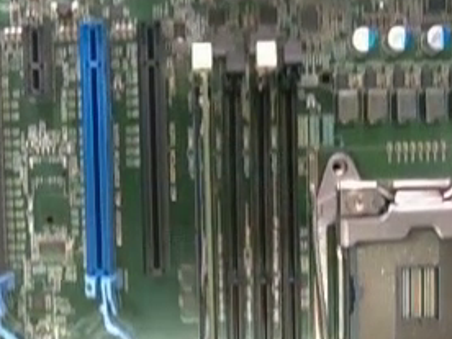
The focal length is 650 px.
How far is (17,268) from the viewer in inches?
9.35

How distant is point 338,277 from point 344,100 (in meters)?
0.065

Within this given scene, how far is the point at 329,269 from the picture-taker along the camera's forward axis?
0.786ft

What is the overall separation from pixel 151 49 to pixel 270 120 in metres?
0.050

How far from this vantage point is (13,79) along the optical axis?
23.6 centimetres

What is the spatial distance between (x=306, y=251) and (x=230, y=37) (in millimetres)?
83

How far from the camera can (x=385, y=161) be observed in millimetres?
241

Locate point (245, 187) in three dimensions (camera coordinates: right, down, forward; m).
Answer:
(0.007, 0.007, 0.238)

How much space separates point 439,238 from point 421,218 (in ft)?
0.041

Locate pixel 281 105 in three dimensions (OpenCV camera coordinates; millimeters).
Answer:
(20, -23, 237)

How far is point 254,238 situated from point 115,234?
0.051 meters

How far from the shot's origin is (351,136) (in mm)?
240

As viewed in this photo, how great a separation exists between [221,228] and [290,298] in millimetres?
37

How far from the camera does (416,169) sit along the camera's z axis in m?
0.241

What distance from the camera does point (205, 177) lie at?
0.236 m

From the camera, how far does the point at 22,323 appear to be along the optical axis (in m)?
0.238

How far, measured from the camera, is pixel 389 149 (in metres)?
0.241

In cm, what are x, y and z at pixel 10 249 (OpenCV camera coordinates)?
(-8.1, 3.0, 23.7)
